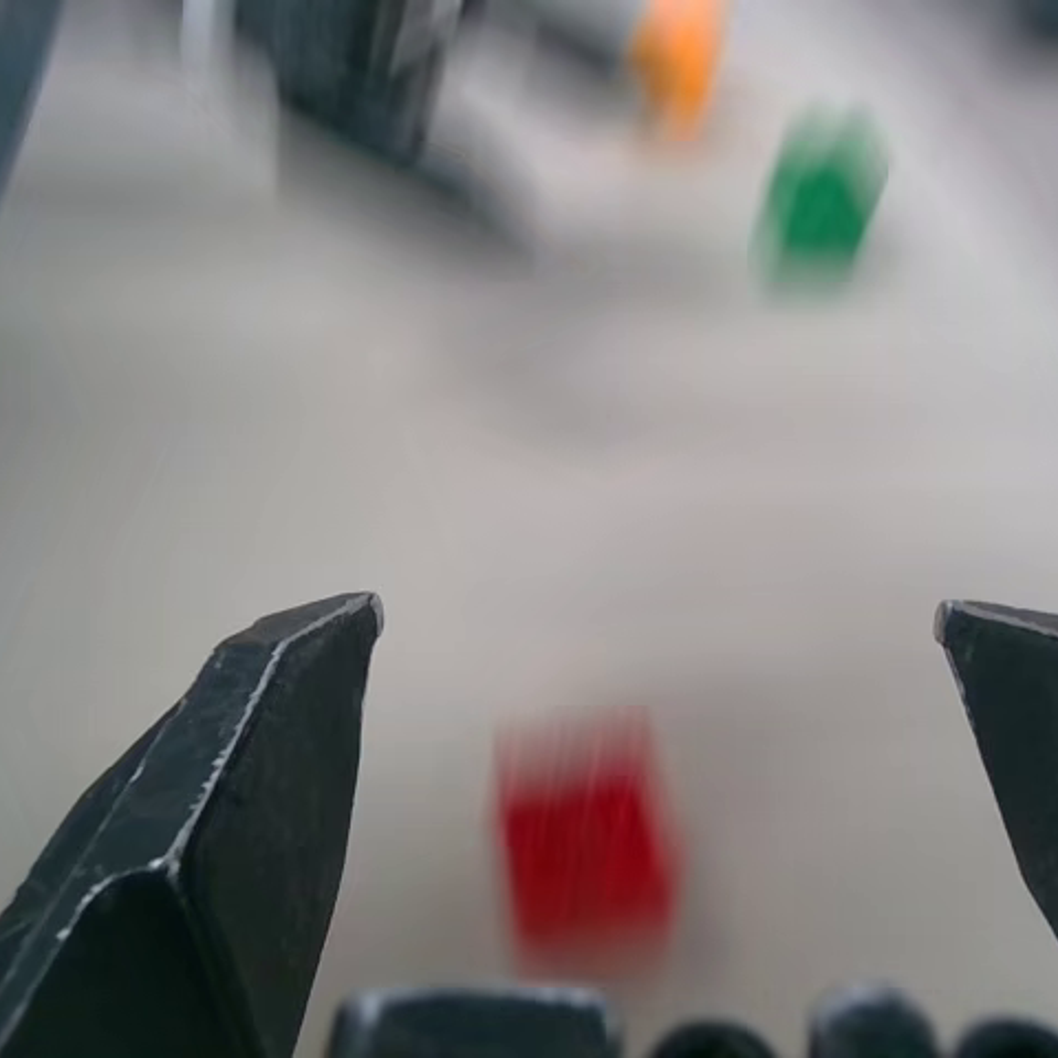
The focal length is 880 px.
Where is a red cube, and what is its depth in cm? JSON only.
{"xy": [589, 849], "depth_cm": 15.2}
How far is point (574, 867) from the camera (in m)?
0.151
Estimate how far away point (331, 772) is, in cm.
8.2
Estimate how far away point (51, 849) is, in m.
0.060
